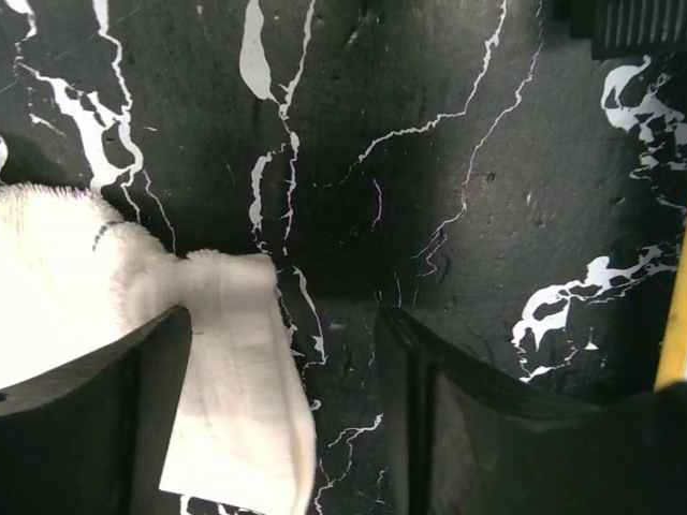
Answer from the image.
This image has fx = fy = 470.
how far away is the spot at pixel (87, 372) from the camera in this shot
roughly 85 mm
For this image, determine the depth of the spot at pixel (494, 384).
roughly 85 mm
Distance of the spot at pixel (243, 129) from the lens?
roughly 138 mm
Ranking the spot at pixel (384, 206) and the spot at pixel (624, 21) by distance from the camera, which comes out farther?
the spot at pixel (384, 206)
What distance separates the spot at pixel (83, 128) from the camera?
roughly 140 mm
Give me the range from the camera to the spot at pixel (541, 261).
roughly 155 mm
